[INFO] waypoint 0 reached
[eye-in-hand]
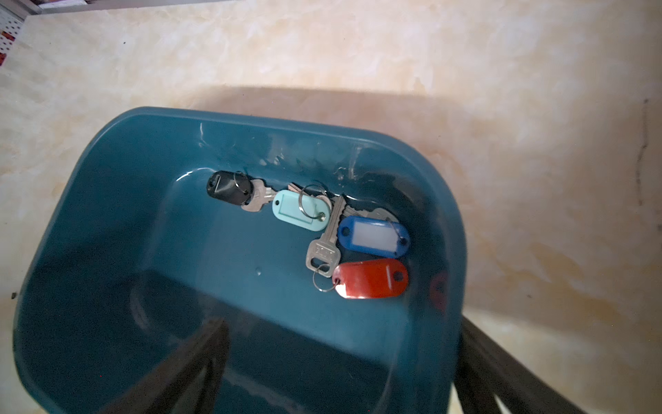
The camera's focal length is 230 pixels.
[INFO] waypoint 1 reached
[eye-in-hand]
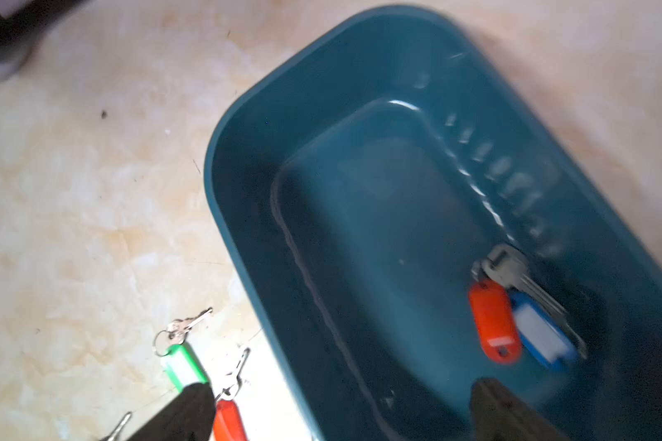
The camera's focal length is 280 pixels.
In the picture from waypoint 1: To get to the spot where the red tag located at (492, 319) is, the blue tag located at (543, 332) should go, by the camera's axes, 3.1 centimetres to the left, 0.7 centimetres up and 0.1 centimetres forward.
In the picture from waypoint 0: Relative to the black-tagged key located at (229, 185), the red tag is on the right in the image.
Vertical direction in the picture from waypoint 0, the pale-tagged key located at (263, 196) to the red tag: down.
